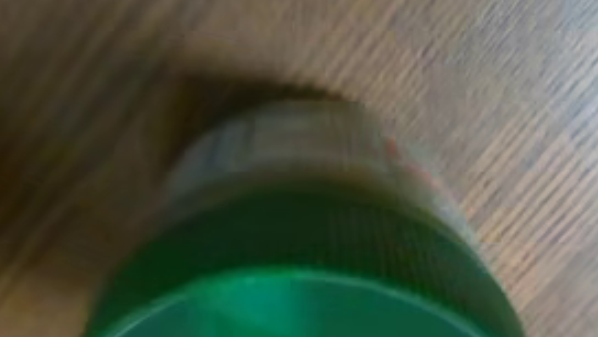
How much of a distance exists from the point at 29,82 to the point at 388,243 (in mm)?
103

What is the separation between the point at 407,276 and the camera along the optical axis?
8.0cm

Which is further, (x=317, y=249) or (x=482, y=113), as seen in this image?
(x=482, y=113)

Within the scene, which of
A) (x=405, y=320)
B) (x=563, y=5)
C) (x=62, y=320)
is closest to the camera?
(x=405, y=320)

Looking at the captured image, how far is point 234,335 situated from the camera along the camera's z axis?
81 mm

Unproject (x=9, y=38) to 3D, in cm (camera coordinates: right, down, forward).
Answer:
(-6.4, -2.9, 15.2)

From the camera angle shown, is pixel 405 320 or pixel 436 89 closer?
pixel 405 320

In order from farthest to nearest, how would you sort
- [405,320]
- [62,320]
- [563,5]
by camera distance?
[62,320] → [563,5] → [405,320]

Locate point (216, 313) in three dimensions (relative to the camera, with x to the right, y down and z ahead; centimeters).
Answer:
(-0.9, 1.6, 8.0)

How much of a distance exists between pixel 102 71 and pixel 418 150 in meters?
0.07

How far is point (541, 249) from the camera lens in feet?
0.55

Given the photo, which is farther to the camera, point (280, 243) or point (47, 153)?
point (47, 153)

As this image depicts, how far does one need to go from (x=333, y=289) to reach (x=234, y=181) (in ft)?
0.10

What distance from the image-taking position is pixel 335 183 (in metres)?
0.10

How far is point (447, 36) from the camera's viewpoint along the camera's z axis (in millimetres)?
151

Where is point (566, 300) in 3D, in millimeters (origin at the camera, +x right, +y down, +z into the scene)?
(61, 30, 170)

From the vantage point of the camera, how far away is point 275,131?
0.13 meters

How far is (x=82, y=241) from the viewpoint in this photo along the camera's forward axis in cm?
16.7

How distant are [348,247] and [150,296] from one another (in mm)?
23

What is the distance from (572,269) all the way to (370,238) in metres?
0.10

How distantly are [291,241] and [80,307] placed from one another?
0.11m

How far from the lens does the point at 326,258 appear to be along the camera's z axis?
0.260 ft

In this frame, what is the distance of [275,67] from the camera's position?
153 mm
